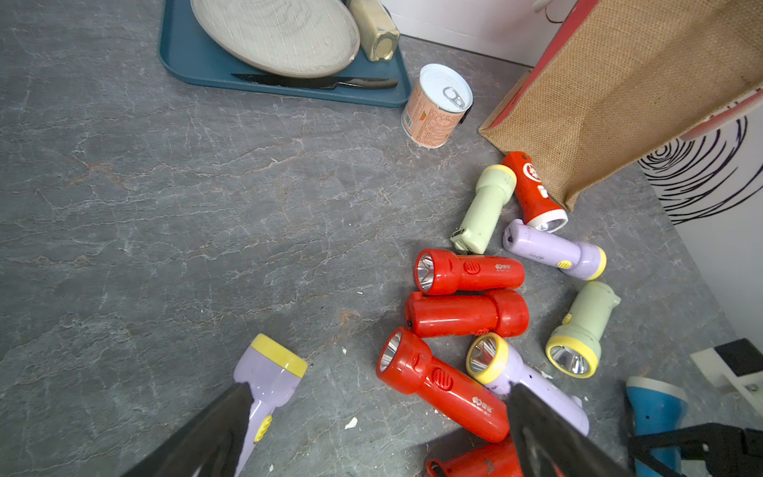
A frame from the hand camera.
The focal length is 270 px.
the lilac flashlight at 578,259 longest dimension = 12.7 cm.
estimated depth of the red flashlight at 446,272 = 25.7 cm.
depth at the lilac flashlight at 578,259 = 32.9 cm.
the lilac flashlight at 578,259 real width = 3.5 cm.
